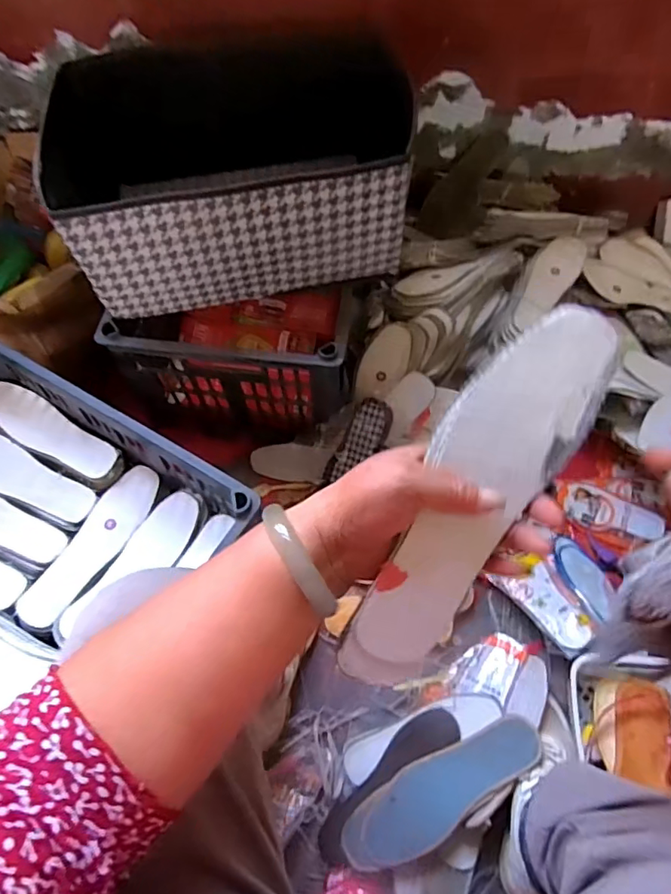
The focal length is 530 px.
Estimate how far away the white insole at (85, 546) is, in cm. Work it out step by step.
Edges: (153, 471), (26, 628)
True size ≈ 26.6 cm
Apparent size = √((153 − 26)² + (628 − 471)²) = 202 px
Distance from the camera = focal length × true size ÷ apparent size = 530 × 26.6 ÷ 202 = 69.8 cm
